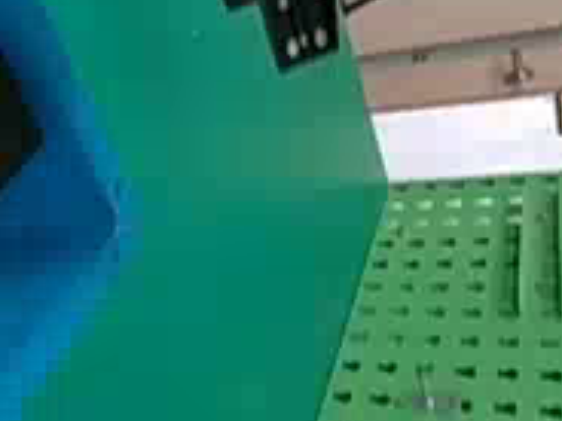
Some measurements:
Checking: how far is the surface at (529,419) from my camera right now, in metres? approx. 0.758 m
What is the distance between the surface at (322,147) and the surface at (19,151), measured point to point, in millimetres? approx. 615 mm
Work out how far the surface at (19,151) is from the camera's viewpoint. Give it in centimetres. approx. 32.7 cm
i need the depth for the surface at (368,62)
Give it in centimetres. approx. 192.6 cm
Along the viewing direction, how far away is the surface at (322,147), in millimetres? approx. 910 mm
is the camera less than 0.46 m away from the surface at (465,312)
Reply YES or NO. NO
